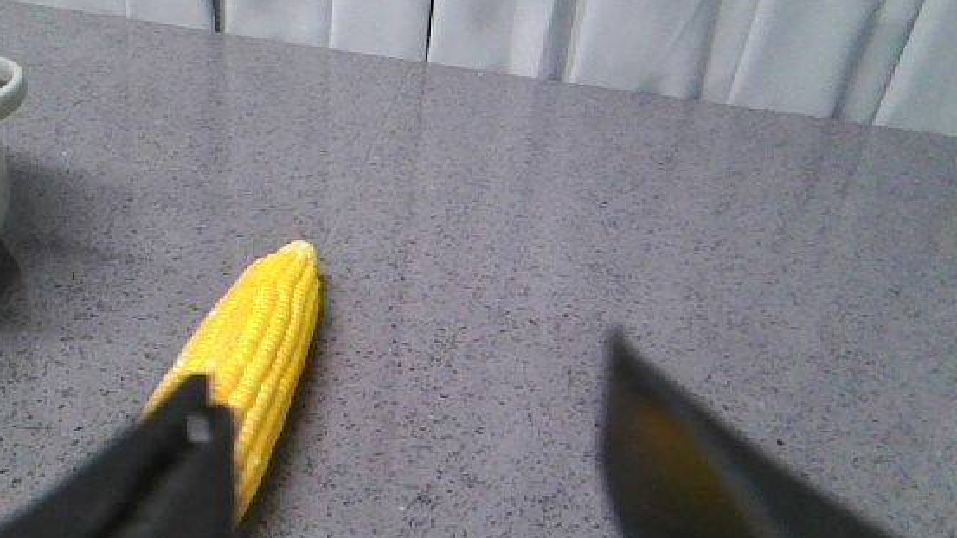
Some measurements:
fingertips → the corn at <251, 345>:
242mm
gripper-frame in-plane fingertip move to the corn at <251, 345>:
64mm left and 109mm down
